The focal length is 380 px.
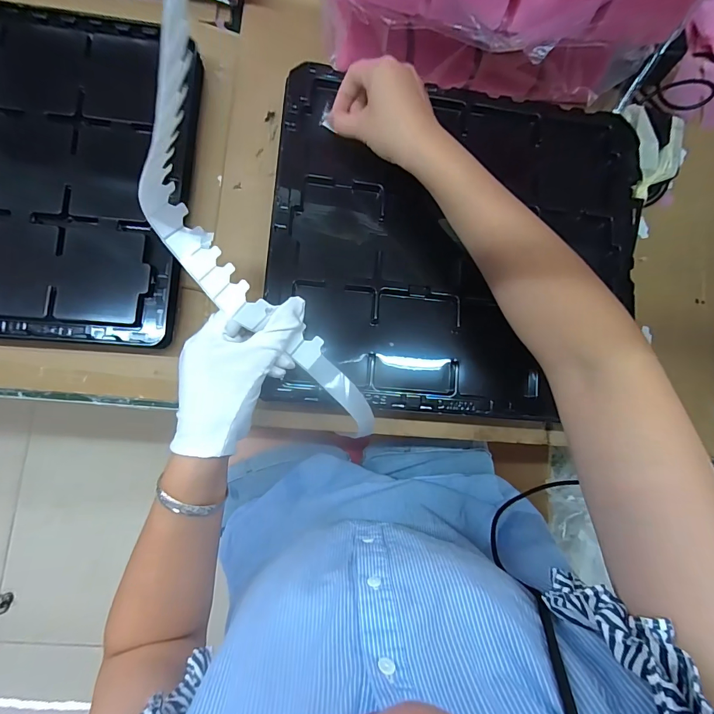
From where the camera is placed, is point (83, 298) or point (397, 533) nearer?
point (397, 533)

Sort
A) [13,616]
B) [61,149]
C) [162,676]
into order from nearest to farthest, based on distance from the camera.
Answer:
[162,676] < [61,149] < [13,616]

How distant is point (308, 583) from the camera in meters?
0.293

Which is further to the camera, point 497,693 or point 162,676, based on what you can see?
point 162,676

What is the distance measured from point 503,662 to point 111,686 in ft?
0.994

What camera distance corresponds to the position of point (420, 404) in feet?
1.202

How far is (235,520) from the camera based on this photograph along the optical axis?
516mm

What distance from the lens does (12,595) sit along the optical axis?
1.005 metres

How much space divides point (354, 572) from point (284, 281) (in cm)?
25.8

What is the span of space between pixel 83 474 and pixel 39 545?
0.650ft

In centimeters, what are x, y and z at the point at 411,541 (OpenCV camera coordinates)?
(4.7, 15.9, 33.0)

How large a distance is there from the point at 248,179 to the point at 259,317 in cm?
21.7

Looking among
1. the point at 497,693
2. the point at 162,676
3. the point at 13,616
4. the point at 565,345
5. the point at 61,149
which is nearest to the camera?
the point at 497,693

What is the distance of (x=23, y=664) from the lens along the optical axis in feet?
3.322

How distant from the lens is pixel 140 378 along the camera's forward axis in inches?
16.46

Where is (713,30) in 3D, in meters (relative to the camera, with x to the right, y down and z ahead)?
(0.466, -0.426, 0.502)

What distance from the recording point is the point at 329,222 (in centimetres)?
39.0

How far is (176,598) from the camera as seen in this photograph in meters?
0.336

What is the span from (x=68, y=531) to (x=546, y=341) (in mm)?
1367

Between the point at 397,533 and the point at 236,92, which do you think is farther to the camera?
the point at 236,92

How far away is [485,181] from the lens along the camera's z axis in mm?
317

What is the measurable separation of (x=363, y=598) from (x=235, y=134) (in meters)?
0.478

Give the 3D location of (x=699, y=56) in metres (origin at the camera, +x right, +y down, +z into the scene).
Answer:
(0.455, -0.399, 0.512)
